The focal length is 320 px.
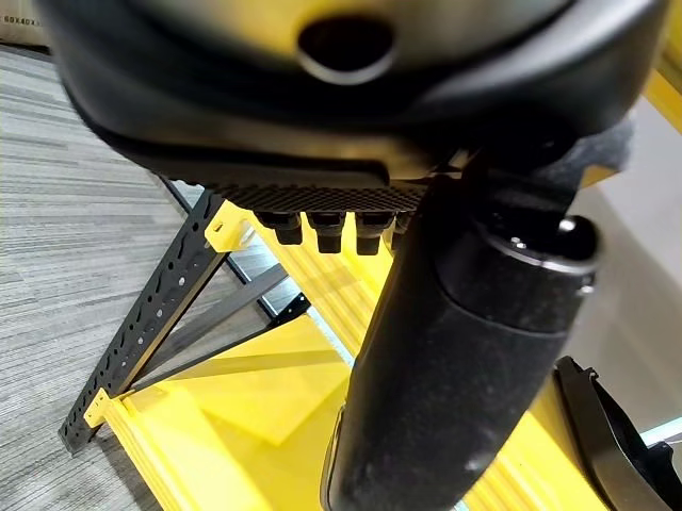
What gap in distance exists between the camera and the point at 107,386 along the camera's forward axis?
1.341 feet

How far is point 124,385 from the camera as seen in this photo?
401 millimetres

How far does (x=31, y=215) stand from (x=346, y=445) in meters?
0.904

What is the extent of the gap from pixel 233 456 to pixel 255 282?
25.2 cm

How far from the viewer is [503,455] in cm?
23.2

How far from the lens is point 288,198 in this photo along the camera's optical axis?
0.277 ft

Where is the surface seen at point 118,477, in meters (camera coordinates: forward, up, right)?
(0.504, -0.324, -0.369)

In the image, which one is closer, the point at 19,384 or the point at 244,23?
the point at 244,23

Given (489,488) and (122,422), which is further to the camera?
(122,422)

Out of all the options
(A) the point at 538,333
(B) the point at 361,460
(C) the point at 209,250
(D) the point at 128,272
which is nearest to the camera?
(A) the point at 538,333

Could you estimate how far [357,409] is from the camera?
0.092m

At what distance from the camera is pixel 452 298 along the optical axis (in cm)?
6.6

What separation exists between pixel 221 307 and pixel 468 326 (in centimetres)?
43.0

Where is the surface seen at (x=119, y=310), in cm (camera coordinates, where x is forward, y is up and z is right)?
(67.4, -8.1, -48.9)

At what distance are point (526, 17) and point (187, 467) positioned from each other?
52.7 cm

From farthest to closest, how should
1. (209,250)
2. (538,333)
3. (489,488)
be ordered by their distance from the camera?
(209,250)
(489,488)
(538,333)

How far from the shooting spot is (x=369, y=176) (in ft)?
0.202

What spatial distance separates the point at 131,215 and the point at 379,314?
98.3 cm

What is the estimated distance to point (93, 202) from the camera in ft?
2.609

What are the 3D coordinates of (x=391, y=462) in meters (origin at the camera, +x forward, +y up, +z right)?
(0.087, -0.051, 0.010)

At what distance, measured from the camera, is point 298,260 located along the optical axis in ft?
0.909

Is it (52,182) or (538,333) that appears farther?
(52,182)

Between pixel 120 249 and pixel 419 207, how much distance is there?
0.899m
